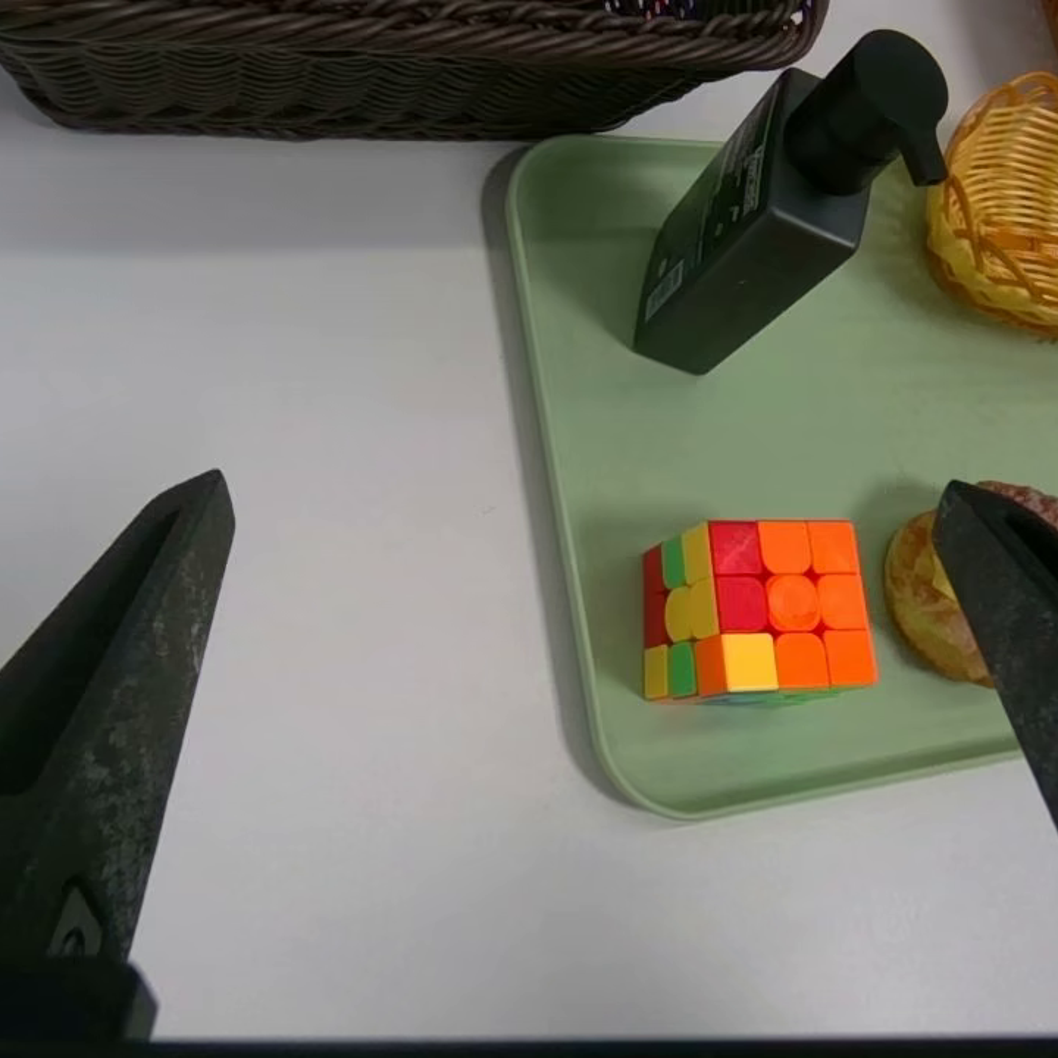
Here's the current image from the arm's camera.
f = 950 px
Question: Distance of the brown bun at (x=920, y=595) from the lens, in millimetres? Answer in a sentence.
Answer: The brown bun at (x=920, y=595) appears at a camera distance of 354 mm.

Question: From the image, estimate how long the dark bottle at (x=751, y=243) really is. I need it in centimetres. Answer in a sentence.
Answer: The longest side of the dark bottle at (x=751, y=243) is approximately 13.6 cm.

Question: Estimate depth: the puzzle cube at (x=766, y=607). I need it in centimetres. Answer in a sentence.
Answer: The camera sees the puzzle cube at (x=766, y=607) at a depth of 29.9 cm.

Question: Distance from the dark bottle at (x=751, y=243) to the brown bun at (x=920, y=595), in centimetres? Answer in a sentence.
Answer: Going straight from the brown bun at (x=920, y=595) to the dark bottle at (x=751, y=243) covers 15.0 cm.

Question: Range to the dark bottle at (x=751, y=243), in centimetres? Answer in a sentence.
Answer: The dark bottle at (x=751, y=243) sits 29.4 cm from the camera.

